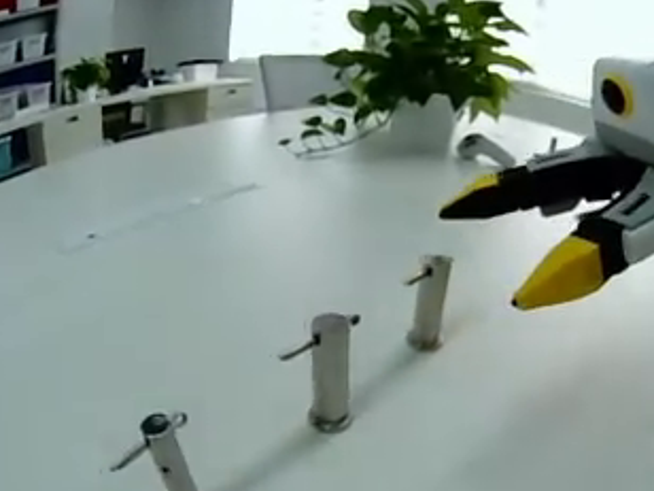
Estimate, in the real 3D scene, the distance from the spot at pixel (279,120) to the spot at pixel (151,62). Use a full sentence.
The distance of the spot at pixel (279,120) from the spot at pixel (151,62) is about 492.7 cm.
Kindly provide the distance between the spot at pixel (512,226) and the spot at pixel (408,39). Use a full sentence.
The spot at pixel (408,39) lies at a distance from the spot at pixel (512,226) of about 48.2 cm.
Checking: how far is the spot at pixel (279,120) from my camera right now? Use a full sentence.
From the lens, the spot at pixel (279,120) is about 124.1 cm away.
does the spot at pixel (302,324) sit further than 19 cm away from the lens
Yes or no?
yes
Please identify which of the spot at pixel (151,62) and the spot at pixel (512,226) is nearest the camera. Use a full sentence.
The nearer to the camera, of the spot at pixel (151,62) and the spot at pixel (512,226), is the spot at pixel (512,226).
Identify the one closer to the camera: the spot at pixel (338,32) or the spot at pixel (323,232). Use a full sentence.
Between the spot at pixel (338,32) and the spot at pixel (323,232), the one closer to the camera is the spot at pixel (323,232).
Tell me how far into the scene the spot at pixel (408,39) sits, measured from the camera. Use a full sentence.
The image puts the spot at pixel (408,39) at a depth of 81.9 cm.
What is the Euclidean distance between the spot at pixel (338,32) and the spot at pixel (323,232)? Use a full sentence.
The vector from the spot at pixel (338,32) to the spot at pixel (323,232) has a length of 313.5 cm.
